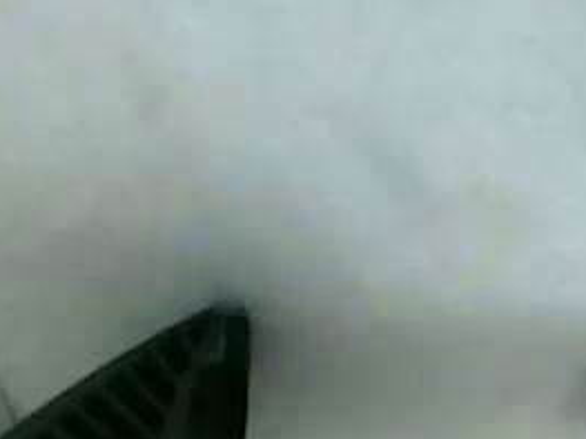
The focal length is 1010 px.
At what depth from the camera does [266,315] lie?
0.154 meters

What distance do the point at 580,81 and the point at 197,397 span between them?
0.065 meters

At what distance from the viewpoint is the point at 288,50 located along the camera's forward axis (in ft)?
0.446

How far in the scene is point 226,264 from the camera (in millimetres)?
150

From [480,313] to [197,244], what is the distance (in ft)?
0.142

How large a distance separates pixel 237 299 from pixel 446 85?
0.045 m

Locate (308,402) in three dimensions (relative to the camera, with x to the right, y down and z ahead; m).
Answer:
(0.002, 0.029, 0.160)

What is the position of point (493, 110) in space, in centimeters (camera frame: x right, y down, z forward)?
(2.7, -1.5, 13.8)

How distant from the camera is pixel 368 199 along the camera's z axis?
0.475ft

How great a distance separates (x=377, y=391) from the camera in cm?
15.8

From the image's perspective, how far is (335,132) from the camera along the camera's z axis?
141mm

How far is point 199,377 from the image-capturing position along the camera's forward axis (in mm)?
124

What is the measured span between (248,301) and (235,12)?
4.4cm

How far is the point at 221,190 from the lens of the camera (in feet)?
0.477

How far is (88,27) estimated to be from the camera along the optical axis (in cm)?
13.6

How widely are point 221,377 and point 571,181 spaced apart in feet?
0.183

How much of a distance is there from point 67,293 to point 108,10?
4.5 centimetres

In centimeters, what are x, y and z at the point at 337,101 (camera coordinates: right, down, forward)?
(0.6, -1.6, 13.9)
